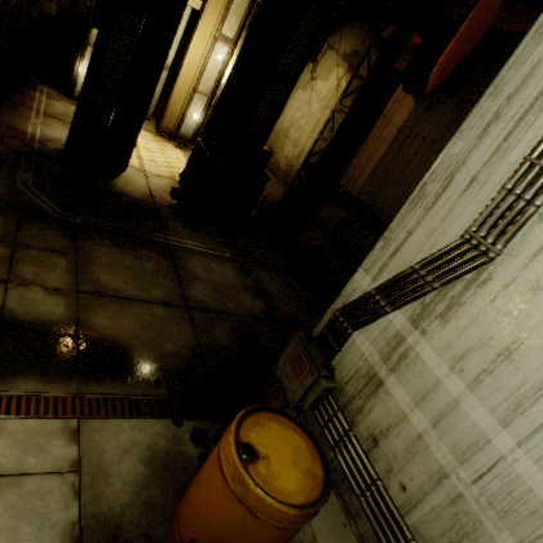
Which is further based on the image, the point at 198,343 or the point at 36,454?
the point at 198,343

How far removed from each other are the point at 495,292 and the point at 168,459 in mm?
3064

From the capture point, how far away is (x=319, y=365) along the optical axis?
13.8 feet

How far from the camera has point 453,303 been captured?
3.36m

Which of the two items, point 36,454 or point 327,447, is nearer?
point 36,454

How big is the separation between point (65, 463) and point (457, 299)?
11.1 feet

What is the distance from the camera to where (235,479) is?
2711 millimetres

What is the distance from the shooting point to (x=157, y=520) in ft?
11.0

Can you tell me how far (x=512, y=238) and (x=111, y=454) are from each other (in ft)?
11.9

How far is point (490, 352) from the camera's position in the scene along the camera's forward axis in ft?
10.1

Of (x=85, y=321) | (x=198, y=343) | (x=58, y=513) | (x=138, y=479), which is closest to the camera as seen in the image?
(x=58, y=513)

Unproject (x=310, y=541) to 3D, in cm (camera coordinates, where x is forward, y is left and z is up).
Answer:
(385, -33, -238)

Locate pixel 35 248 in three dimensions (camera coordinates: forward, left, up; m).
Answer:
(5.11, 3.07, 0.30)

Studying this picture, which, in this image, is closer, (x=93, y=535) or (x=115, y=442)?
(x=93, y=535)

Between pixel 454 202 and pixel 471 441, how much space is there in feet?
5.90

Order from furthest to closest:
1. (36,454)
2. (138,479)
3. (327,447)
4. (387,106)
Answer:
1. (387,106)
2. (327,447)
3. (138,479)
4. (36,454)

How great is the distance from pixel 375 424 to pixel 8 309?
380 centimetres

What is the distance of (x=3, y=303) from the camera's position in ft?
13.8

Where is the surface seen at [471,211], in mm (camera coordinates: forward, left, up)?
(3364, -1545, 482)

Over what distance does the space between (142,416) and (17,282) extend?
7.08 feet

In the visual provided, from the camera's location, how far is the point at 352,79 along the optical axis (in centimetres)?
927

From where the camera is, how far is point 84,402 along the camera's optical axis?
12.4ft

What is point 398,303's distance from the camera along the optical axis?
372 centimetres
